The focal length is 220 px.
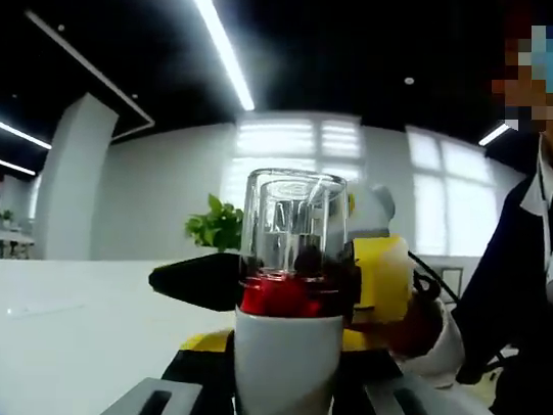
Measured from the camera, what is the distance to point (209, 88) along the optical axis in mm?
2352

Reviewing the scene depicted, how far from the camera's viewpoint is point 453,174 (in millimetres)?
2265

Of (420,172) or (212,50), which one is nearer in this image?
(212,50)

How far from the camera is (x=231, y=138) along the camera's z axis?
283.5 centimetres

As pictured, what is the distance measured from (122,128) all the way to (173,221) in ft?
6.726

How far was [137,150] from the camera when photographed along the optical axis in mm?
3057

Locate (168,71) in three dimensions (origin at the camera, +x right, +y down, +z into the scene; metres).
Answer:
(-1.248, -1.636, 1.934)

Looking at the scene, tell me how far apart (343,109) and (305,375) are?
125.58 inches

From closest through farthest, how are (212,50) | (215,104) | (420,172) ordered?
(212,50) → (420,172) → (215,104)

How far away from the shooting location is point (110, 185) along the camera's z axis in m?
2.983

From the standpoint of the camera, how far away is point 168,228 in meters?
2.655

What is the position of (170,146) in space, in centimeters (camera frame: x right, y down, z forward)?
(-161.5, -96.7, 295.5)

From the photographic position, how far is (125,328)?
0.230 m

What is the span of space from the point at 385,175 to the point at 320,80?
141.9 centimetres

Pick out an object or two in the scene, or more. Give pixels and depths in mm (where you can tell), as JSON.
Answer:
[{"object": "clear cap", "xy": [292, 224]}, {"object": "white bottle", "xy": [284, 372], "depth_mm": 55}, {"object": "white table", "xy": [44, 321]}, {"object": "green plant", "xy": [216, 227], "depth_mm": 943}, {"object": "person", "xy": [545, 311]}]

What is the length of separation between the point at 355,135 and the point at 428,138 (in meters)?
1.136

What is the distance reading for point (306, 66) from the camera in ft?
6.921

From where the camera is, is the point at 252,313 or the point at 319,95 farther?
the point at 319,95
